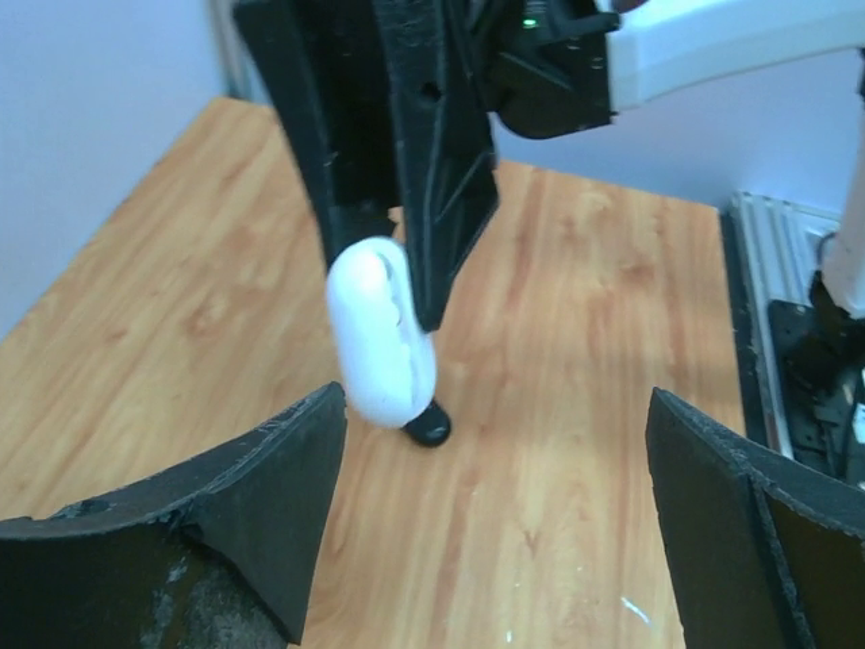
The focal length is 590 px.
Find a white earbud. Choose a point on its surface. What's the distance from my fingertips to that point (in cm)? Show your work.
Where the fingertips would meet: pixel (494, 398), depth ~ 14.9 cm
White earbud: pixel (387, 361), depth ~ 19.5 cm
Forward = object depth - fingertip depth = 19.5 - 14.9 = 4.6 cm
Right of the fingertips ~ -3.6 cm
Down from the fingertips ~ -0.7 cm
Total distance = sqrt(forward**2 + right**2 + down**2) = sqrt(4.6**2 + (-3.6)**2 + (-0.7)**2) = 5.9 cm
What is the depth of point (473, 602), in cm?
45.3
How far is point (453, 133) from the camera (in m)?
0.216
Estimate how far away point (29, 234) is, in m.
0.528
